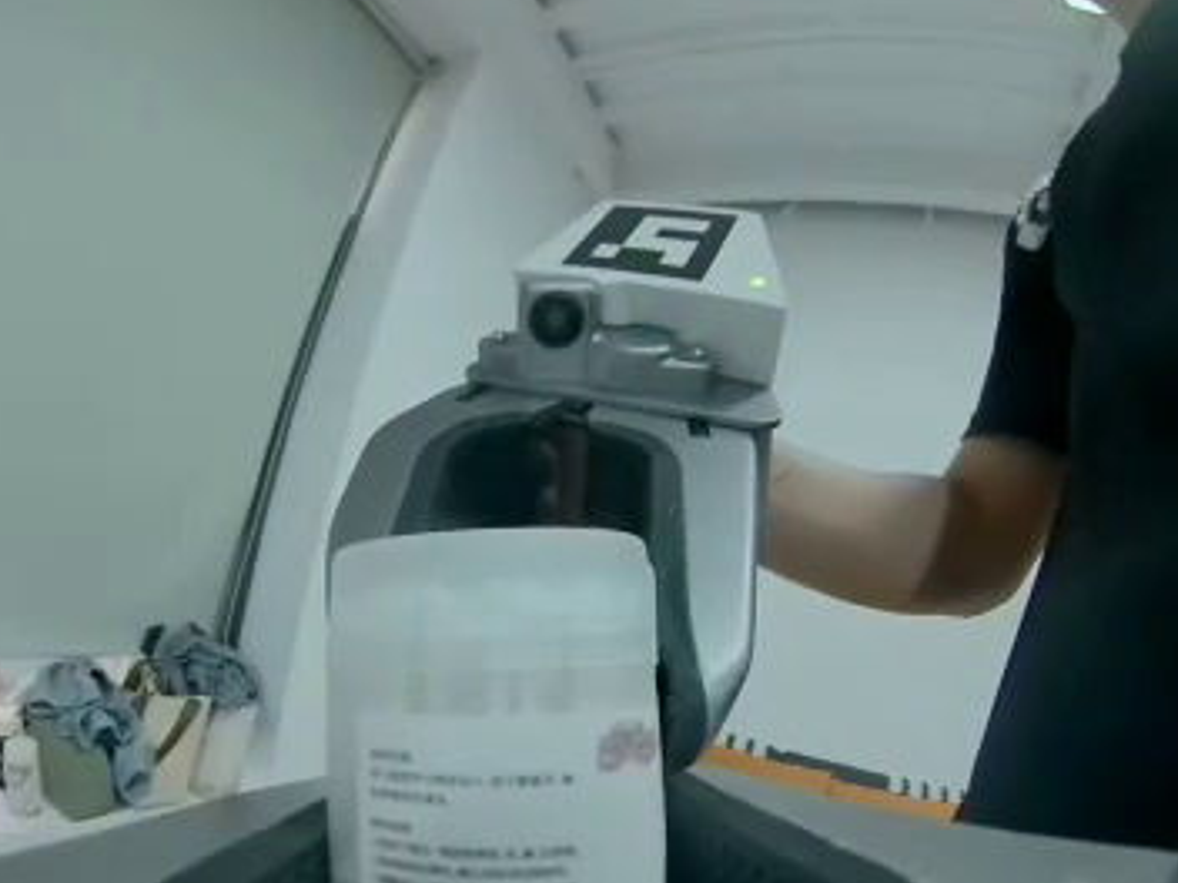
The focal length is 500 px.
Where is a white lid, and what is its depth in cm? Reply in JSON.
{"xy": [503, 593], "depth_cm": 7.5}
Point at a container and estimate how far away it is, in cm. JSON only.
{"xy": [493, 730], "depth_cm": 6.9}
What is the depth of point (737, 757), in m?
1.46
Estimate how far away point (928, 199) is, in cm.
148.7
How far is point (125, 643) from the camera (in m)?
1.03
